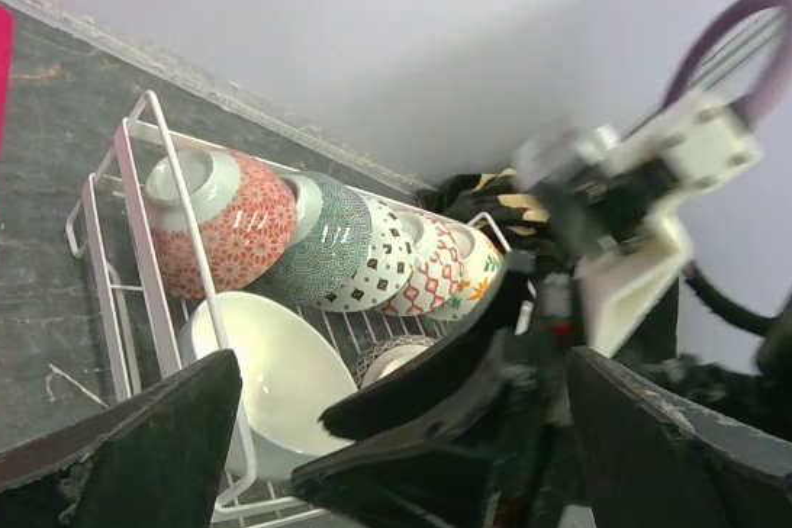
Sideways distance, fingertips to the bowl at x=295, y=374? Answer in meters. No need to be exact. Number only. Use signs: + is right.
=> -0.07
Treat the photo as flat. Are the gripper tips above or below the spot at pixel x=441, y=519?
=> above
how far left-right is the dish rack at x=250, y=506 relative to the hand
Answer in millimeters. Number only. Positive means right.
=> -96
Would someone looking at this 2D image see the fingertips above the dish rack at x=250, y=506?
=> yes
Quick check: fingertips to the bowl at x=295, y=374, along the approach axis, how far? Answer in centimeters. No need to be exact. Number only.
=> 11
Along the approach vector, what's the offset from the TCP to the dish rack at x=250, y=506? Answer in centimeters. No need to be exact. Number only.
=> 4
